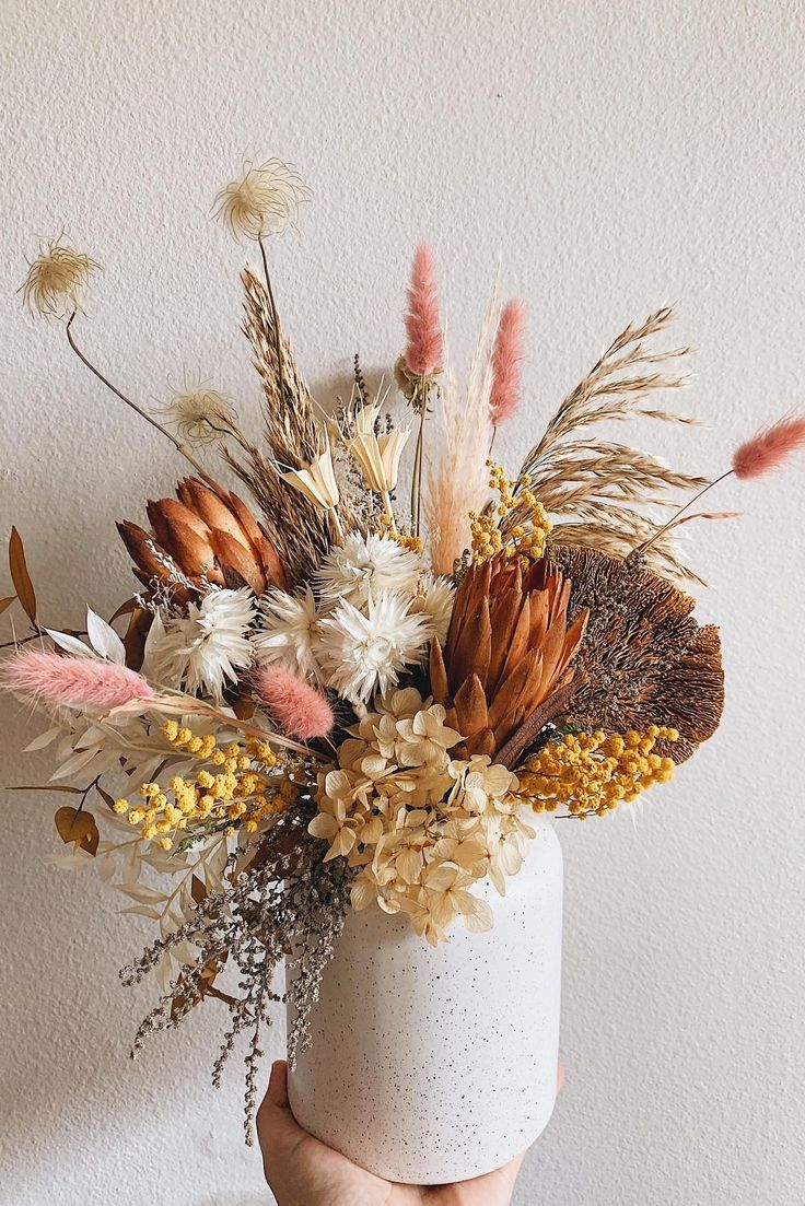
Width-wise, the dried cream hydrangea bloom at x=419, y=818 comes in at 3.9 inches.
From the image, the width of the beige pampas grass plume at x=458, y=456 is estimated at 1.0 inches.
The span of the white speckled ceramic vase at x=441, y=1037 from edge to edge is 4.5 inches.
